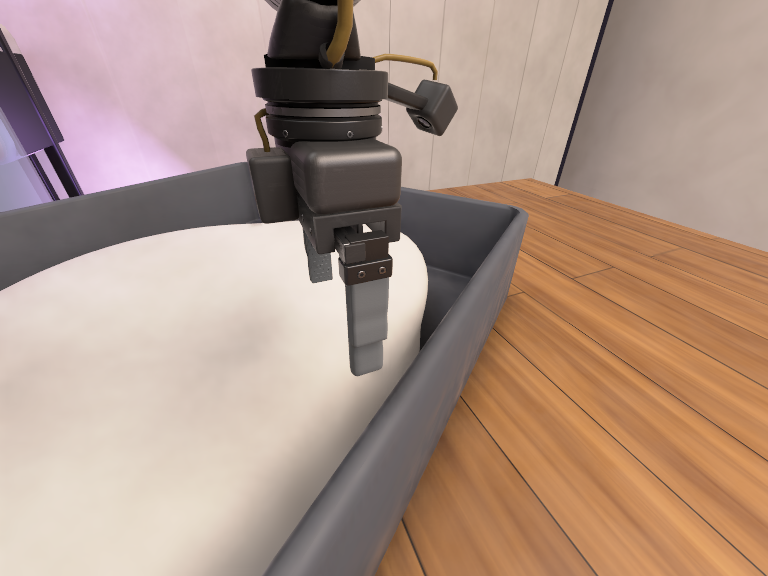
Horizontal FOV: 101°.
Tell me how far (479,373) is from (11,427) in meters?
0.498

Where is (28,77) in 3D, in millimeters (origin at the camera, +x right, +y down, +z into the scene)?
(-1163, -689, 1038)

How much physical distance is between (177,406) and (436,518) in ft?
0.885

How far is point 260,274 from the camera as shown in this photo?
458 mm

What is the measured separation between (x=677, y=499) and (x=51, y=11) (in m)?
2.040

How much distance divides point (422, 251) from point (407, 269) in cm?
16.7

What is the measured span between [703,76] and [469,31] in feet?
4.889

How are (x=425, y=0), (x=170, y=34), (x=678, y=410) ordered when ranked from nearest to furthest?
(x=678, y=410), (x=170, y=34), (x=425, y=0)

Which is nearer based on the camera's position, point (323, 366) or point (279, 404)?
point (279, 404)

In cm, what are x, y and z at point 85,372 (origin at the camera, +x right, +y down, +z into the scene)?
(-31.2, 8.8, 33.1)

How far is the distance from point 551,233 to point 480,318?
2.097 ft

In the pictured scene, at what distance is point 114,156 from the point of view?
1376 millimetres

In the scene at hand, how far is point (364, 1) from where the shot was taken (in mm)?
1451

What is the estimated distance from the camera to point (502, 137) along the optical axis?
2106 mm

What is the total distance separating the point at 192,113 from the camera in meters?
1.408

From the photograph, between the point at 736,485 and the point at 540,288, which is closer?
the point at 736,485

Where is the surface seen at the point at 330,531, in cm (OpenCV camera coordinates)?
(-2.5, 11.3, 14.7)

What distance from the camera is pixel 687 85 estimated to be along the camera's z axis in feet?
6.521

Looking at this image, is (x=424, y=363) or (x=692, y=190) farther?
(x=692, y=190)

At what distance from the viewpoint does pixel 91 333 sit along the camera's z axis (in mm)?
369

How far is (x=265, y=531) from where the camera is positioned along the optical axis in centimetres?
24.7

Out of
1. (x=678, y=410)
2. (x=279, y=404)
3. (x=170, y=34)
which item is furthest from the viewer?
(x=170, y=34)

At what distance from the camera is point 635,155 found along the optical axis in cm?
232.6
